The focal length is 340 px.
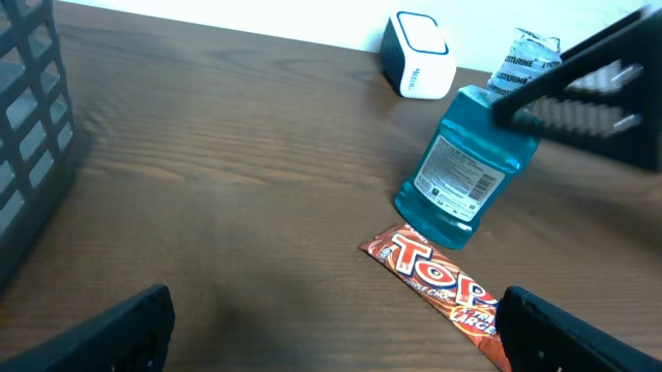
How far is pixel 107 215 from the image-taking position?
259mm

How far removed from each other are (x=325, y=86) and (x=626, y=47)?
373 millimetres

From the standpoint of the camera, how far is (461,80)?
606mm

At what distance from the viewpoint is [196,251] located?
0.831 feet

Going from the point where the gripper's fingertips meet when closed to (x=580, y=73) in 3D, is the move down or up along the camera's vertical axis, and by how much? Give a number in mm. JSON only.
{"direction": "up", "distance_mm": 88}

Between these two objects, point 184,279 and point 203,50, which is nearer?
point 184,279

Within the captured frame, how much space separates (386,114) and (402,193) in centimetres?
17.6

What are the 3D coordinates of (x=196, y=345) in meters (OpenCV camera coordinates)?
(-0.086, 0.099, 0.208)

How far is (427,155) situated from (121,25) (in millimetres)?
477

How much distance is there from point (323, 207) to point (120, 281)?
0.168 m

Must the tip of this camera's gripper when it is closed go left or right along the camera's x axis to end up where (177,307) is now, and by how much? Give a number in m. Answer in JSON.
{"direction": "left", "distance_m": 0.103}

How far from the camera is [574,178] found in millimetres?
451

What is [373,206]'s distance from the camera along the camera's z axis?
33.0cm

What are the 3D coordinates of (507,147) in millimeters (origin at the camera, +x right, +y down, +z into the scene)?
(122, -28, 235)

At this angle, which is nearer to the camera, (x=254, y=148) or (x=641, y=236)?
(x=254, y=148)

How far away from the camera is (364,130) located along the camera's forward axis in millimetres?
418

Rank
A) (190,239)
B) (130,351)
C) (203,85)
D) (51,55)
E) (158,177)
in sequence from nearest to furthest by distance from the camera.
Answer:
(130,351), (51,55), (190,239), (158,177), (203,85)

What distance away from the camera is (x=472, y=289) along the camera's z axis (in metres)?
0.262

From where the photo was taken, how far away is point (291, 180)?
330 millimetres

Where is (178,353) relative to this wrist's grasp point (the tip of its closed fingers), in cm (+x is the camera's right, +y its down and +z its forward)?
(-9.4, 6.8, 10.8)

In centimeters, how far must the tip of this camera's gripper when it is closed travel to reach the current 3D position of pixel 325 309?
15.9

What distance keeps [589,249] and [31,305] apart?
482 millimetres

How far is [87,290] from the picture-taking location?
0.217m

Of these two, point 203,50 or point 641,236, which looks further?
point 203,50

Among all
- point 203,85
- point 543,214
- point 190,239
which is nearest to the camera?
point 190,239

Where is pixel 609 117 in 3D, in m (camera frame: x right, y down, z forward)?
(0.131, -0.033, 0.157)

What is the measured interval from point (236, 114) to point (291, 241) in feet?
0.603
